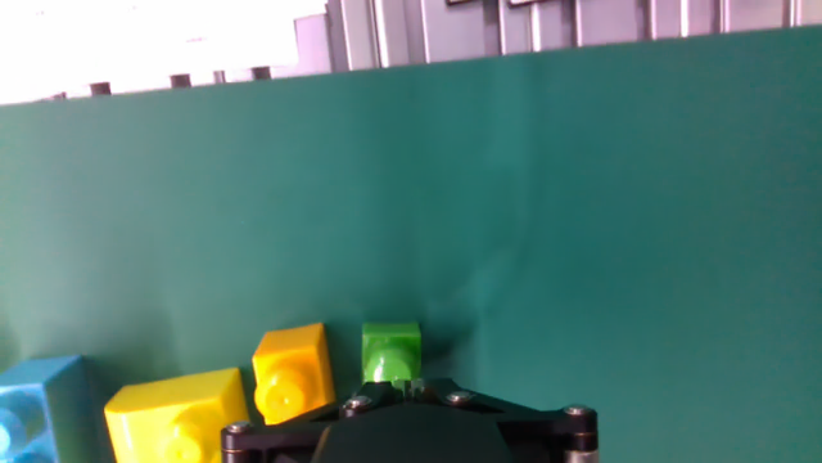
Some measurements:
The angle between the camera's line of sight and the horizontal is 80°.
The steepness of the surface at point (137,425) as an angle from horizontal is 8°.
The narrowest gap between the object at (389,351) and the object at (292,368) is 1.7 cm.
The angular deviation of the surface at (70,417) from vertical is 2°.
